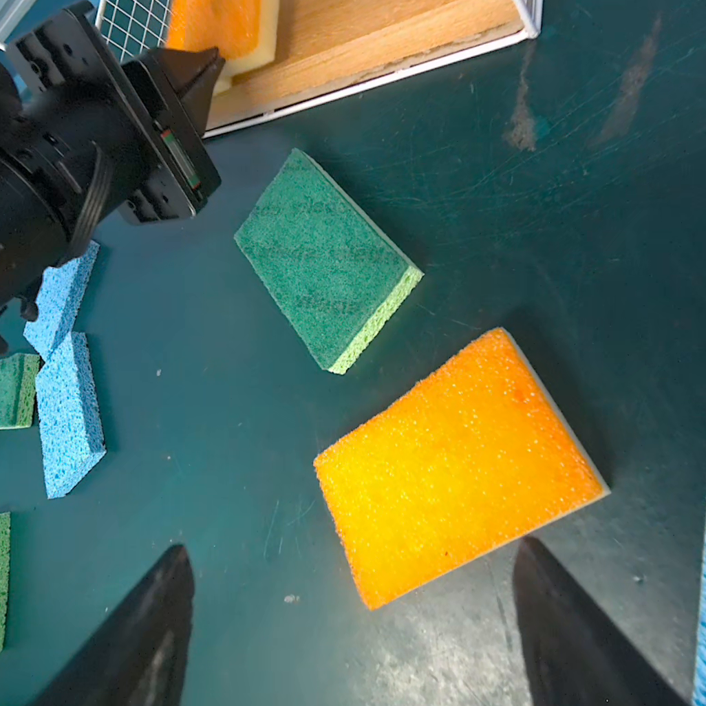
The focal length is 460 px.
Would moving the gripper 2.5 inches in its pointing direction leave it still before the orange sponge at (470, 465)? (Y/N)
Y
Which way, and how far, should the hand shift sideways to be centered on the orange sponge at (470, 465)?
right 2.1 inches
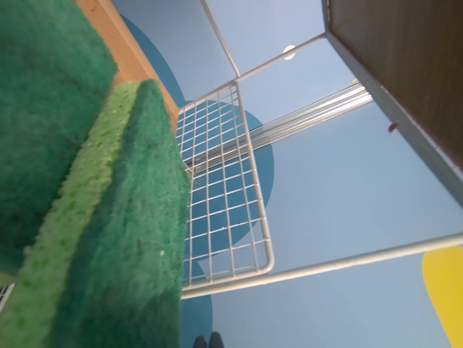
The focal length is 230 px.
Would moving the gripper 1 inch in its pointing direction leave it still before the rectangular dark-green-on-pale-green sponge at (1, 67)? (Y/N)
N
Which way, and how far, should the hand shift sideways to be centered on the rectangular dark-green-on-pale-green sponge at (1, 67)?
left 2.4 inches
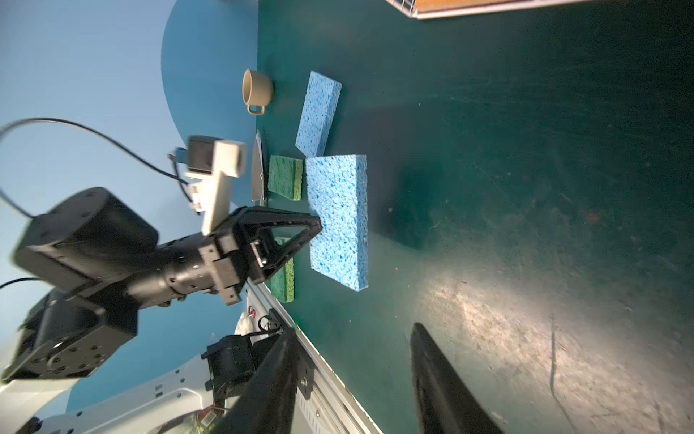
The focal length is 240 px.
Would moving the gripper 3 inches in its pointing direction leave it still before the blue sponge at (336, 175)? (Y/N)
Y
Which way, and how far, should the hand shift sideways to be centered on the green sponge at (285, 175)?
left 4.8 inches
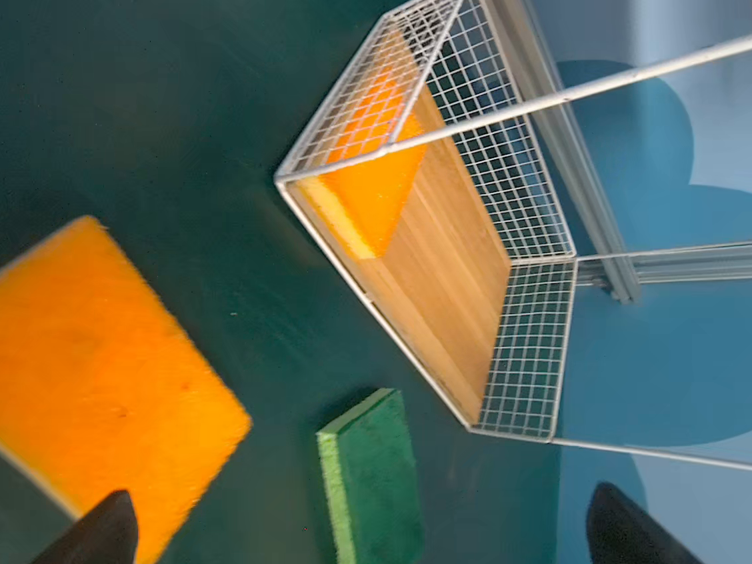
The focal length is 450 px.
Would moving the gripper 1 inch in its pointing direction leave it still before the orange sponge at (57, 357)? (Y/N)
Y
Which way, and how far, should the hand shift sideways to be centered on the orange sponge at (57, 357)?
left 4.3 inches
